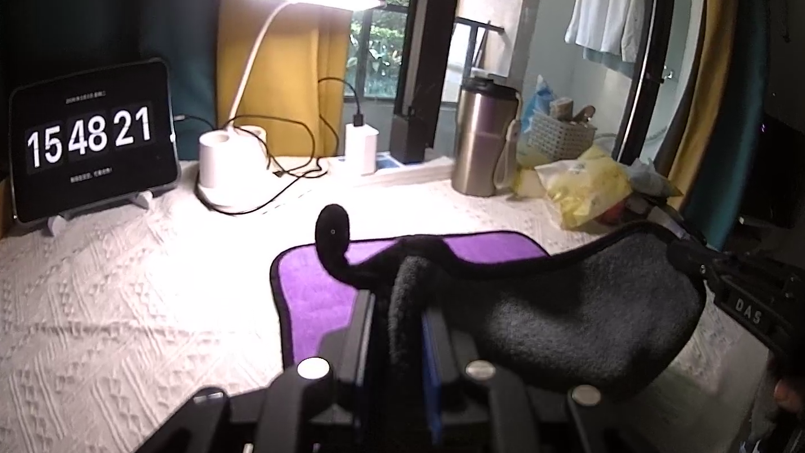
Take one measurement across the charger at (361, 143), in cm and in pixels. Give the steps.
True span ≈ 6.8 cm
Endpoints: (360, 175), (362, 125)
Span in pixels = √((362 - 360)² + (175 - 125)²) = 50 px
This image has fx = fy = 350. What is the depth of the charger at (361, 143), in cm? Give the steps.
Depth = focal length · true span / span in pixels = 350 · 6.8 / 50 = 47.6 cm
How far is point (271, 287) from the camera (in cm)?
28.1
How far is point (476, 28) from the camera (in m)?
2.123
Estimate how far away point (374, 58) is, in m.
2.229
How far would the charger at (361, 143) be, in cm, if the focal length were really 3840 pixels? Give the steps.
Depth = focal length · true span / span in pixels = 3840 · 6.8 / 50 = 522.2 cm
